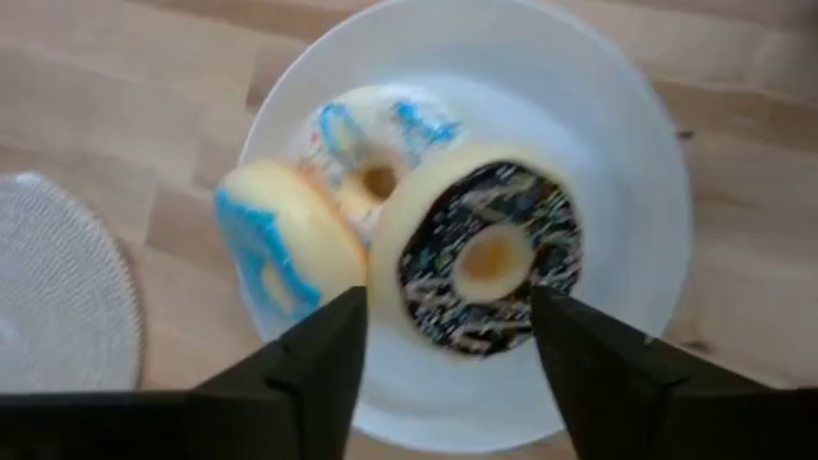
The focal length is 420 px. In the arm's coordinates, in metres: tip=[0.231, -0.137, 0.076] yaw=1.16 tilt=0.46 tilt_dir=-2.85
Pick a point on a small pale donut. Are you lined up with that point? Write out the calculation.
Small pale donut: at (385, 125)
Spot straight below the gripper: (496, 268)
Gap right in the image ~ -0.042 m
Gap up in the image ~ 0.061 m
Image right, in the arm's axes = (cos(yaw), sin(yaw)) = (cos(1.16), sin(1.16)) = (0.399, 0.917)
Image up, in the arm's axes = (-sin(yaw), cos(yaw)) = (-0.917, 0.399)
Move = gap right * image right + gap up * image up = -0.042 * (0.399, 0.917) + 0.061 * (-0.917, 0.399) = (-0.073, -0.014) m
New position = tip + move = (0.231, -0.137) + (-0.073, -0.014) = (0.158, -0.151) m
Length of the move = sqrt((-0.073)**2 + (-0.014)**2) = 0.074 m
Lined up (within 0.02 m)? 0.074 >= 0.02, so no
